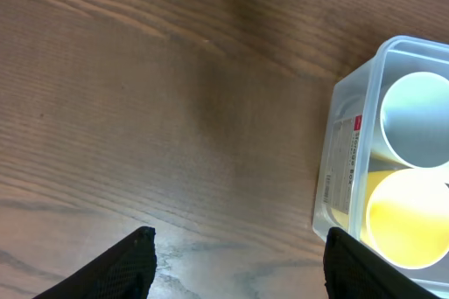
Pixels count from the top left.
Figure out the distance from the fingertips to the yellow cup. A rough figure will do. Spell it out.
Answer:
One hundred ninety-six millimetres.
